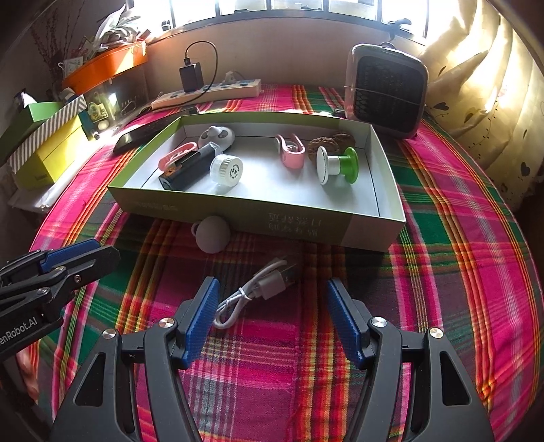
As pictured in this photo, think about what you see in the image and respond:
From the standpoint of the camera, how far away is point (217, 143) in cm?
20.8

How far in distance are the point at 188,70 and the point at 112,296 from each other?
443 millimetres

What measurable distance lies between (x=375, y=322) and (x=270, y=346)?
6.1 centimetres

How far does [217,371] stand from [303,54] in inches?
23.62

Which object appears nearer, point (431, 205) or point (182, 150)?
point (431, 205)

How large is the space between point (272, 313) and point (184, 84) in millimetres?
477

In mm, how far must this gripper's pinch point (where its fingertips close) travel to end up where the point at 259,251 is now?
27

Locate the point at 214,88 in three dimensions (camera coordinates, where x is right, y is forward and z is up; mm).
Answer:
(-117, 357, 291)

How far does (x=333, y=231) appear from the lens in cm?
13.0

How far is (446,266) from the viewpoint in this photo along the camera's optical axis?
0.411 feet

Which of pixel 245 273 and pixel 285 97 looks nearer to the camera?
pixel 245 273

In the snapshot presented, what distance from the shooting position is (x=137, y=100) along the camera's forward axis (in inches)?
17.22

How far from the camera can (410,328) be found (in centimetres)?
10.2

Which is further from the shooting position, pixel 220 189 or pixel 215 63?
pixel 215 63

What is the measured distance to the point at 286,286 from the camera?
124 millimetres

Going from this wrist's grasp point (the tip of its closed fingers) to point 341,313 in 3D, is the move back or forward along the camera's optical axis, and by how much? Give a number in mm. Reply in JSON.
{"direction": "back", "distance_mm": 44}

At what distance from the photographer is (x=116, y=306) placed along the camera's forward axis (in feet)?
0.39

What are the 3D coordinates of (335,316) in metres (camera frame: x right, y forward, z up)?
(0.032, 0.093, -0.044)

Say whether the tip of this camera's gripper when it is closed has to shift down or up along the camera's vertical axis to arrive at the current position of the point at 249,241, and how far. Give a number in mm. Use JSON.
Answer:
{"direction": "up", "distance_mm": 27}

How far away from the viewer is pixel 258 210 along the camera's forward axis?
12.9 centimetres

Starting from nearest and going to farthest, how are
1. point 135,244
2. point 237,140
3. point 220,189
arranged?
point 135,244 → point 220,189 → point 237,140

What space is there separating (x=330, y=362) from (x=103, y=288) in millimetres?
175

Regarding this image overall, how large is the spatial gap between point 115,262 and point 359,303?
147 mm

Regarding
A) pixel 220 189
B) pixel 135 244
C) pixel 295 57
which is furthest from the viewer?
pixel 295 57

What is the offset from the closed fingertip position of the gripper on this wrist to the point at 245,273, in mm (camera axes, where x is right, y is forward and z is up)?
(-17, 5, 7)

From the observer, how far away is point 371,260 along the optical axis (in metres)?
0.14

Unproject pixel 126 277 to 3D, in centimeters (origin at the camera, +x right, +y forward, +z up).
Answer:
(-11.3, 13.3, -3.8)
